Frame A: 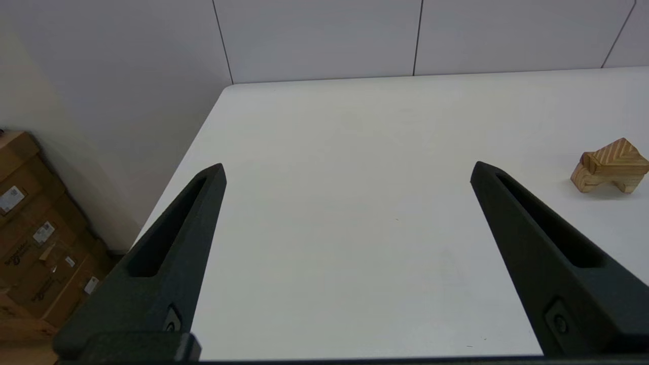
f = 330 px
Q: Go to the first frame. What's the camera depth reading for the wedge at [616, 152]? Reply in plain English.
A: 38.7 cm from the camera.
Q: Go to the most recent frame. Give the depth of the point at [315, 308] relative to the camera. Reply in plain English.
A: 31.3 cm from the camera.
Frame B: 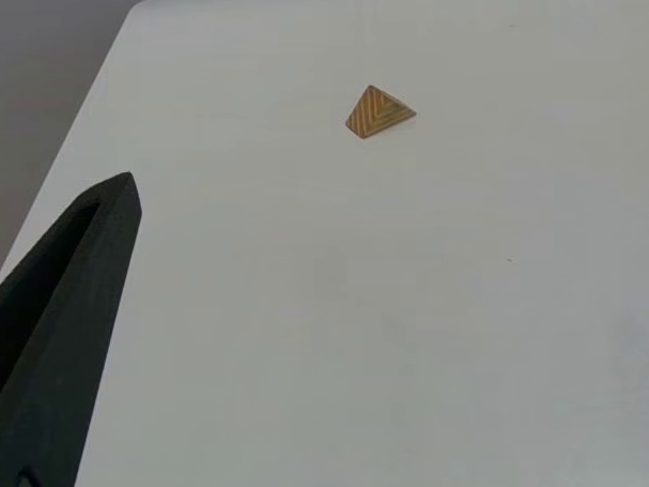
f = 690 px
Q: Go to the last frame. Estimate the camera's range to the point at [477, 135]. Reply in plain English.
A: Approximately 47.3 cm.
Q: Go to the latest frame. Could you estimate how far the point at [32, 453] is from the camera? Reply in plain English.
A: Its depth is about 7.9 cm.
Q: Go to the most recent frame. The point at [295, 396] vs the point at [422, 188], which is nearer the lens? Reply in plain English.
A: the point at [295, 396]
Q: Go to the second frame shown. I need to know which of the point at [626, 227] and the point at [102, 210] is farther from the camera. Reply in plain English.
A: Farther: the point at [626, 227]
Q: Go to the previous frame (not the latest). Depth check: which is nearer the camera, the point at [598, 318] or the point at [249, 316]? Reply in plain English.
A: I'd say the point at [598, 318].
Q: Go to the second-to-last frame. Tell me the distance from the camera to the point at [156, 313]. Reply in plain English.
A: About 6.8 cm from the camera.
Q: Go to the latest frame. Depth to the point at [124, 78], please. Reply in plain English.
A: Somewhere near 60.0 cm.
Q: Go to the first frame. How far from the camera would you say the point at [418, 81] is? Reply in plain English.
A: Close to 68.4 cm.
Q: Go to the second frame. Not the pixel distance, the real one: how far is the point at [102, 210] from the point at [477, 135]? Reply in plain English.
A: approx 39.7 cm
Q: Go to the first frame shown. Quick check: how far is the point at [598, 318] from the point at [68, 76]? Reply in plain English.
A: It's about 93.9 cm.
